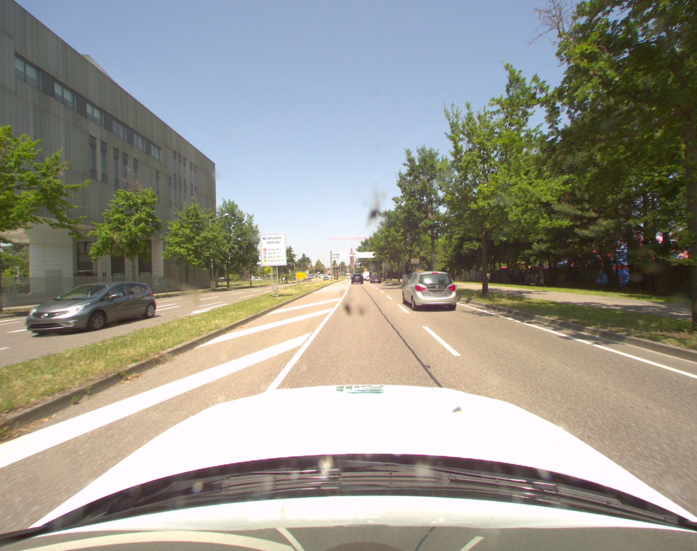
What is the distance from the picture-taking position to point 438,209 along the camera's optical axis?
945 inches

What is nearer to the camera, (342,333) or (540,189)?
(342,333)

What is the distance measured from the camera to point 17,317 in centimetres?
1543

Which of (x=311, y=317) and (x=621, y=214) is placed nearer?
(x=311, y=317)

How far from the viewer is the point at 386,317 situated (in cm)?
1012

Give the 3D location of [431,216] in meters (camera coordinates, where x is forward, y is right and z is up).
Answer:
(24.62, 6.92, 4.86)

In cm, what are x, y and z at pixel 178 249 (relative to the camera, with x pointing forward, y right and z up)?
(3323, -1853, 279)

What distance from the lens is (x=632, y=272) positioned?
71.0ft

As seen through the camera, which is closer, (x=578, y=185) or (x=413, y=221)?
(x=578, y=185)

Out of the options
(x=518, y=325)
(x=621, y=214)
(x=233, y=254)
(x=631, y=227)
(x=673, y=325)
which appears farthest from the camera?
(x=233, y=254)

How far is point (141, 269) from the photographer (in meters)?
41.1

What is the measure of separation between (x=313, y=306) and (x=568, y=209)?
1815 cm

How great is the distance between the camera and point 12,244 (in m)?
18.0

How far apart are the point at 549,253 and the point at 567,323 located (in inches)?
863

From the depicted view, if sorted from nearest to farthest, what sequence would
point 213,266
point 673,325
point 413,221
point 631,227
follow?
point 673,325 < point 631,227 < point 413,221 < point 213,266

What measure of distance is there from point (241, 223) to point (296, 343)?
144 ft

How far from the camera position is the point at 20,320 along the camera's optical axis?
14.0 metres

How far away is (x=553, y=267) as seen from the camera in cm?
2866

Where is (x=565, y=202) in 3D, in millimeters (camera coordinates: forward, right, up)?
(20213, 15010, 4933)

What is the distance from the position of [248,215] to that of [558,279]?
141 ft

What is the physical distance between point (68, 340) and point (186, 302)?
43.2 ft

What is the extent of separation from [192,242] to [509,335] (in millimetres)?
36129

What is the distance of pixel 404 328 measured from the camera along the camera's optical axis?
7999 millimetres
